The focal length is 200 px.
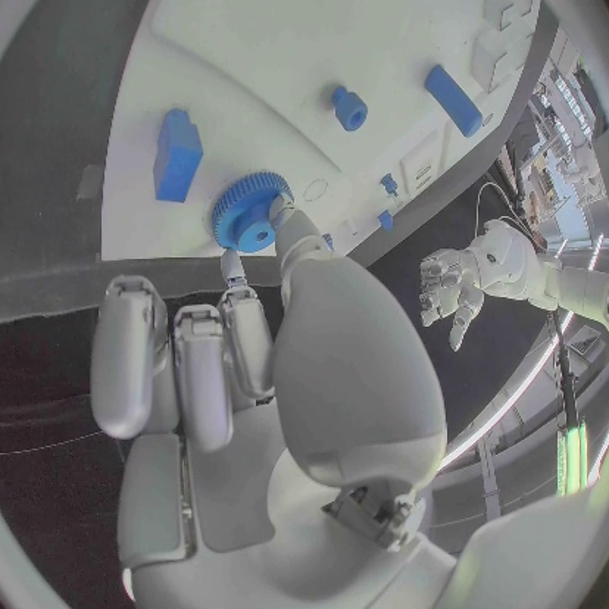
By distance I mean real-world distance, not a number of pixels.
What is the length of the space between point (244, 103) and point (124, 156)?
56 millimetres

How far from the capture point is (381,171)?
0.178 m

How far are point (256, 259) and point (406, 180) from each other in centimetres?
20.2

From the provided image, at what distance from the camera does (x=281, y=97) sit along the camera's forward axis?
0.202 feet

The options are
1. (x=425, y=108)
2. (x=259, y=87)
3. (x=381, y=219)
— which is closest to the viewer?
(x=259, y=87)

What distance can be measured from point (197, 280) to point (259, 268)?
0.080 metres

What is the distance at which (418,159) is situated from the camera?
0.576ft

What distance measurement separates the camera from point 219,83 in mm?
52

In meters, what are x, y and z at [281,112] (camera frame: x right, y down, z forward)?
(-0.009, -0.065, 0.068)

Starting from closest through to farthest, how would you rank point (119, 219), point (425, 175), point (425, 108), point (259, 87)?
point (259, 87) → point (119, 219) → point (425, 108) → point (425, 175)

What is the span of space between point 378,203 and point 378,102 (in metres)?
0.181

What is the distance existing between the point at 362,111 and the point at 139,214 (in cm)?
12.1

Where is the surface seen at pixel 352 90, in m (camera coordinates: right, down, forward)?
(0.025, -0.080, 0.071)

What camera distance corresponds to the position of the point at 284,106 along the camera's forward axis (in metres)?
0.066

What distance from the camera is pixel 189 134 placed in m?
0.050

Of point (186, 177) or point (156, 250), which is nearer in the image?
point (186, 177)

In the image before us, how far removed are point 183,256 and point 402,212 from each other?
38.5 cm

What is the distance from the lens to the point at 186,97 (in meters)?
0.050

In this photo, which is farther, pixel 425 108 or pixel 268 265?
pixel 268 265

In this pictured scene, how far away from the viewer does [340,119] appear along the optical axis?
71 millimetres

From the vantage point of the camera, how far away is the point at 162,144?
0.165ft

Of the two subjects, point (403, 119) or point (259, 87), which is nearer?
point (259, 87)

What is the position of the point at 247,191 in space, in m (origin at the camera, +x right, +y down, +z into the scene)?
(-0.032, -0.051, 0.102)
